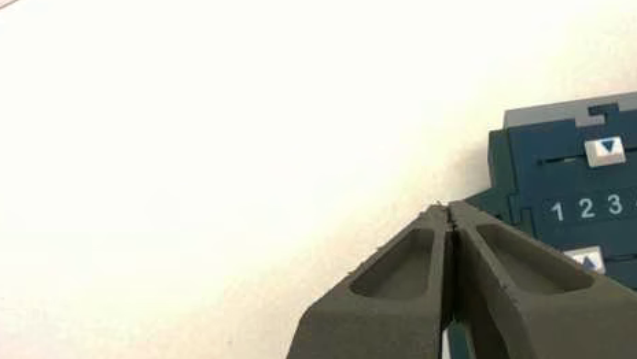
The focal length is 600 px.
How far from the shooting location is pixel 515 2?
1.377 ft

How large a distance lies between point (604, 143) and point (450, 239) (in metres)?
0.220

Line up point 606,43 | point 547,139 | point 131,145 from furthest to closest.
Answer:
point 131,145 → point 606,43 → point 547,139

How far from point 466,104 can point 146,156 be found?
0.799 feet

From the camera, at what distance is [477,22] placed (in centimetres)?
42.5

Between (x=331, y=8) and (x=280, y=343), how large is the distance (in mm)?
248

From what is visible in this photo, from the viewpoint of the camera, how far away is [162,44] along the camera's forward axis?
1.608 ft

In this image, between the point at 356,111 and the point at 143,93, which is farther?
the point at 143,93

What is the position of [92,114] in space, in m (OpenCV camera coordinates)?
(-0.174, -0.053, 0.493)

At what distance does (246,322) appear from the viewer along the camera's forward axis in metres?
0.430

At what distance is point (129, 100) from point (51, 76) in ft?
0.248

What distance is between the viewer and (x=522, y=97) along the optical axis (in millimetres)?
406

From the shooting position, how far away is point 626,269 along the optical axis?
0.291 m

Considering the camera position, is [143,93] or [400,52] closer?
[400,52]

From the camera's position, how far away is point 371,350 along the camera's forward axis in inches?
3.02

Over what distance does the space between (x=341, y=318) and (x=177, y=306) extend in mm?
380

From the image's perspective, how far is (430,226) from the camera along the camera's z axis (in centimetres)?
11.8

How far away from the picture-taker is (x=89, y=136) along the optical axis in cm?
49.0

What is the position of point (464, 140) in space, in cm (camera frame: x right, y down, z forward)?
(10.4, -2.8, 41.2)

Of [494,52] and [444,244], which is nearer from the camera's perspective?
[444,244]

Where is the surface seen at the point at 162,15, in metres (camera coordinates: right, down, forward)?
(-0.124, -0.134, 0.496)

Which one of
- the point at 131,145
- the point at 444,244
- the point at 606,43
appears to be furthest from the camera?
the point at 131,145

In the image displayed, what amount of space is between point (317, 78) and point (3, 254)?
0.885 feet
